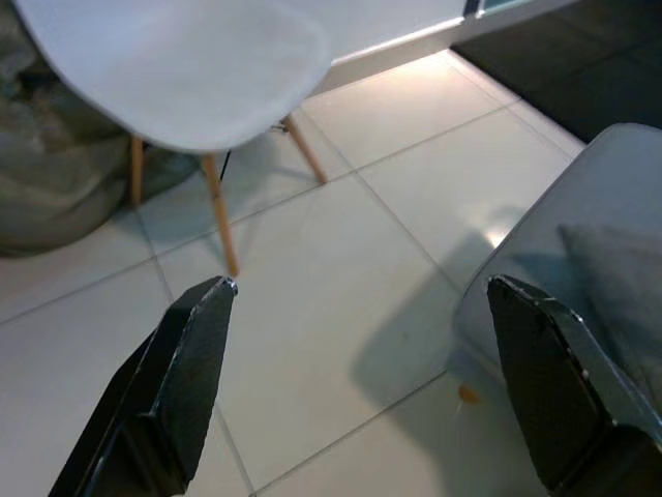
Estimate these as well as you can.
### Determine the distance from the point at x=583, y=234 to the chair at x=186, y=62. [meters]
~0.744 m

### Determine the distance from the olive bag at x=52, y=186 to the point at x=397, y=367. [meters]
~0.831 m

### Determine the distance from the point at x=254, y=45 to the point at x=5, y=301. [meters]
~0.783 m

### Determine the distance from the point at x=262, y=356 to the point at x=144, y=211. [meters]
~0.521 m

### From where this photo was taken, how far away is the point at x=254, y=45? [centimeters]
83.3 cm from the camera.

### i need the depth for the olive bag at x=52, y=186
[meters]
About 0.906 m from the camera.

